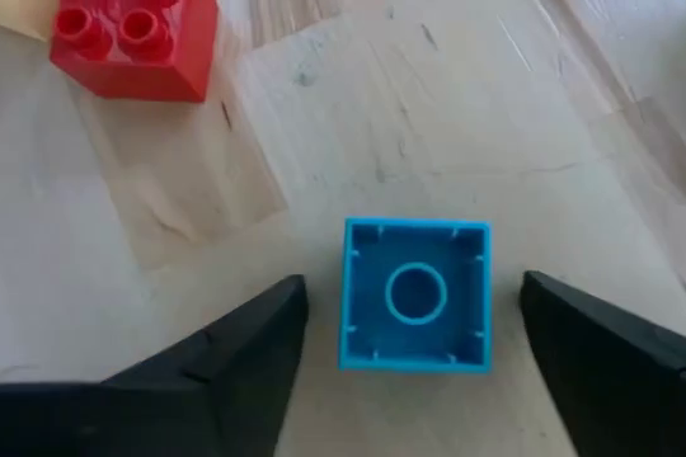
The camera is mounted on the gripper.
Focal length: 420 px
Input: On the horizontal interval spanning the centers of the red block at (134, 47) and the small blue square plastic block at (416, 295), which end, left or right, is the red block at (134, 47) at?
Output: left
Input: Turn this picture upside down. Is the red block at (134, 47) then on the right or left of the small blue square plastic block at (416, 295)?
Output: right
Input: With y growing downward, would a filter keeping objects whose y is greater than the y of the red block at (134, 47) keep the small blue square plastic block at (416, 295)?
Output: yes
